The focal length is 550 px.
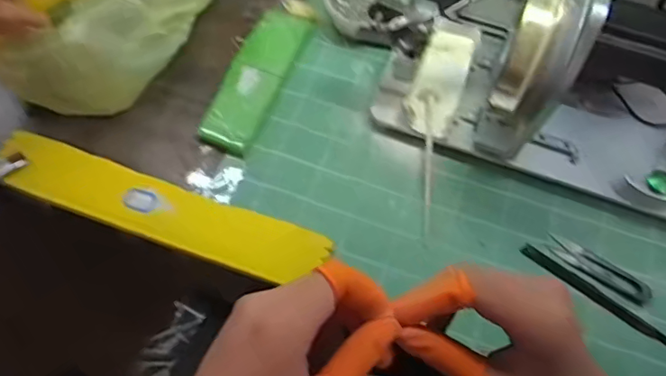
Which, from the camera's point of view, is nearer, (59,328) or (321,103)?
(321,103)

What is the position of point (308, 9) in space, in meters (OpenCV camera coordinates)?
(-0.029, -0.208, 0.636)

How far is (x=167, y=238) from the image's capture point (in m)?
0.519

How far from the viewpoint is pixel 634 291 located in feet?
1.684

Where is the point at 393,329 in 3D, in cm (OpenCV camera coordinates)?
(3.3, 7.9, 30.6)

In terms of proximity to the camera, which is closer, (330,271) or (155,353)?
(330,271)

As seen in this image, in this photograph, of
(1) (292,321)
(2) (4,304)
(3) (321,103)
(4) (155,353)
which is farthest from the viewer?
(2) (4,304)

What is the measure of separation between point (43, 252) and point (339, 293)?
108.9 centimetres

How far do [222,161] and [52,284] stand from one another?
82.0cm

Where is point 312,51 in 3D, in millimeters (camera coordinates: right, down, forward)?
(-24, -155, 619)

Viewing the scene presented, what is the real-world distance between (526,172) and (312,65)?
0.844ft

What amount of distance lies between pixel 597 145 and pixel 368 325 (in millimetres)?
367

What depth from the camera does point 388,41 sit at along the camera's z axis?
0.502 meters

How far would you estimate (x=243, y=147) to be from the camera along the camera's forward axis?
565mm

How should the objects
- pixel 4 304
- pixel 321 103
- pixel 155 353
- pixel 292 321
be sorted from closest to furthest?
pixel 292 321
pixel 155 353
pixel 321 103
pixel 4 304

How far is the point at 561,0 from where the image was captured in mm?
404

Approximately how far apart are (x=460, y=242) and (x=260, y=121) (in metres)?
0.239

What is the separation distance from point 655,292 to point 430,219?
0.707 ft

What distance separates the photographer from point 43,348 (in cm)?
114.7

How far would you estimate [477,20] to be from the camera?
1.958ft

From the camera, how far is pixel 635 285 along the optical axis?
51.6cm

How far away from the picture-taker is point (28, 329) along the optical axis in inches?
44.95

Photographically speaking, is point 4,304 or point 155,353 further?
point 4,304
